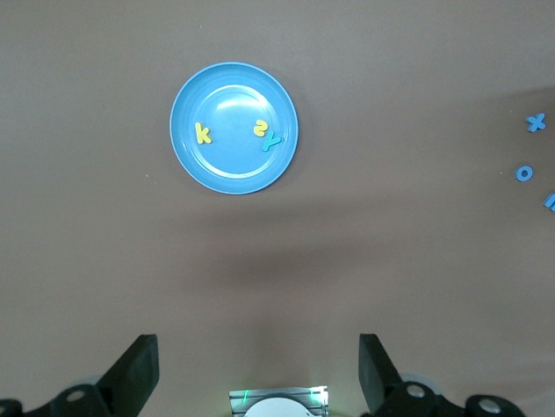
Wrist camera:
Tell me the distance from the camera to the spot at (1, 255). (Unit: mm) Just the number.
608

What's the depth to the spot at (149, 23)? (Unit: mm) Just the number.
513

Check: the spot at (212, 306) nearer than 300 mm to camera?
nope

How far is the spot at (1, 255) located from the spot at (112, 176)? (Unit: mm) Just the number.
262

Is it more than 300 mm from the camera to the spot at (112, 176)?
yep

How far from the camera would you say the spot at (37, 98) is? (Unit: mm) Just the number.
543

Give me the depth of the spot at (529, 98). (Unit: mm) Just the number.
525

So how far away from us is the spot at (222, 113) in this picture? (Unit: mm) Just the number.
536

